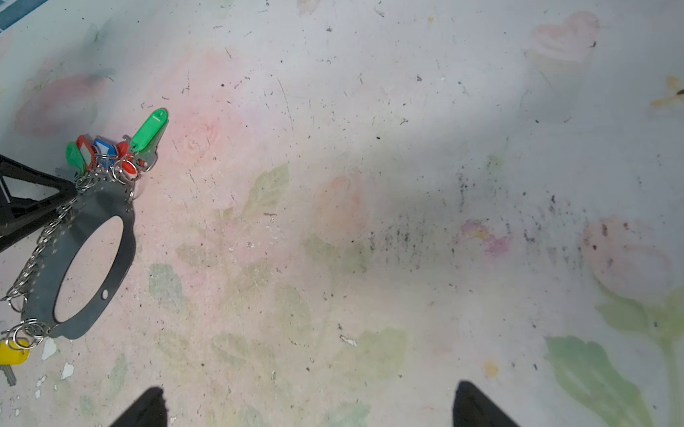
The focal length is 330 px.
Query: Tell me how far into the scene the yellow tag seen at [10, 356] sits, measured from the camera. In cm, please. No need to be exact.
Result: approx. 29 centimetres
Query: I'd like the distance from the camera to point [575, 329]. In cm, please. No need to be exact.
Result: approx. 19 centimetres
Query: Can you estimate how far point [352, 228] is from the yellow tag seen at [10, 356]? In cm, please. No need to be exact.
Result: approx. 36 centimetres
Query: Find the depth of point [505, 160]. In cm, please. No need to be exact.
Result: approx. 22 centimetres
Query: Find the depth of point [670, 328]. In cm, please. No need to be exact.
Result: approx. 18 centimetres
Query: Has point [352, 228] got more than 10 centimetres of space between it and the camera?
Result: yes
